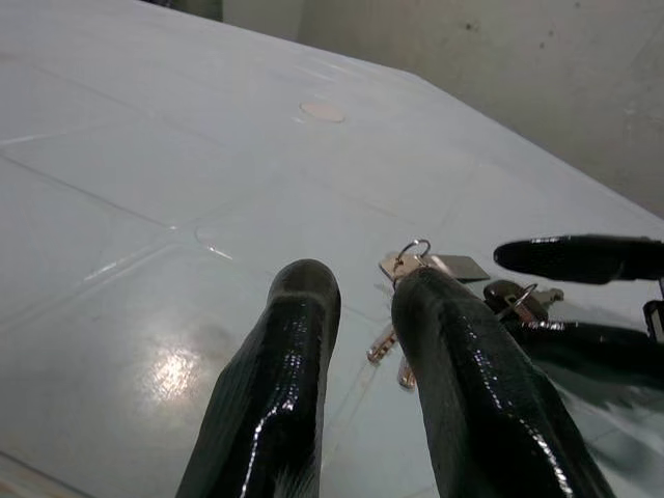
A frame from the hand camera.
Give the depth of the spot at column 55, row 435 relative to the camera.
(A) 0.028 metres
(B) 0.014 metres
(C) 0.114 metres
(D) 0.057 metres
C
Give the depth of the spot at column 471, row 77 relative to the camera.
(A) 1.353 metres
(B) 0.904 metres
B
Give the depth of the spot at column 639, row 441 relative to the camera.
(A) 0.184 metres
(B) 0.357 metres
A
